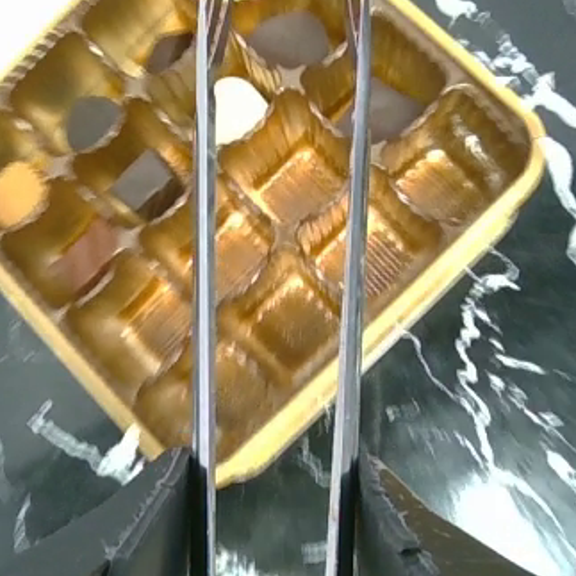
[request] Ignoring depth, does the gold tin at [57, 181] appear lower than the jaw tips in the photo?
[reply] No.
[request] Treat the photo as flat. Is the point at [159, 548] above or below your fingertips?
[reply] Below.
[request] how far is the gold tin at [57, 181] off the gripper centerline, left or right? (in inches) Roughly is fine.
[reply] 3in to the left.
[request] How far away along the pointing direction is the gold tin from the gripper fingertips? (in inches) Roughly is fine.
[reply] 6in.
